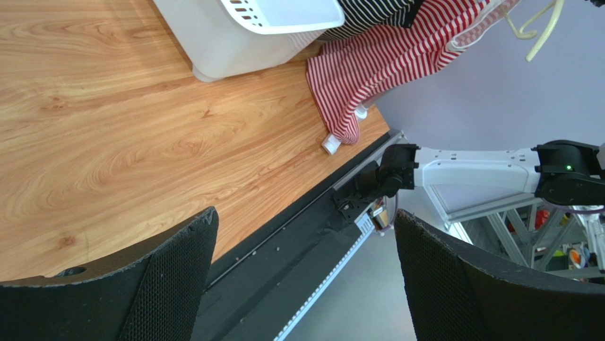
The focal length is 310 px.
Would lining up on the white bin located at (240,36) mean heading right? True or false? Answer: False
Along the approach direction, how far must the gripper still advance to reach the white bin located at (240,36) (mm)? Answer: 315
